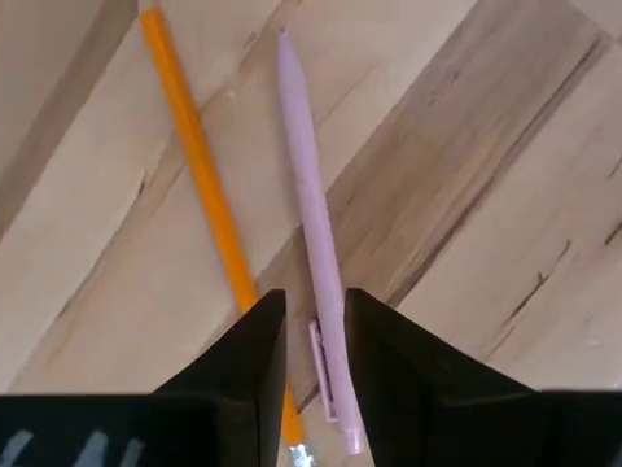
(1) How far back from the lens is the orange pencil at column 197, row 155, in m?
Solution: 0.143 m
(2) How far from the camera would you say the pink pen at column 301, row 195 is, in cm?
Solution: 14.5 cm
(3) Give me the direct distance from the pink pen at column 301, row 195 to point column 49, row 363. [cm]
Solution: 12.5 cm
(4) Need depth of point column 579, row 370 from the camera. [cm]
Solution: 14.9 cm
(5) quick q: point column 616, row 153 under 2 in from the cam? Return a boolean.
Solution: false
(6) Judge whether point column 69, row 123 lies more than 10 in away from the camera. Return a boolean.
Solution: false
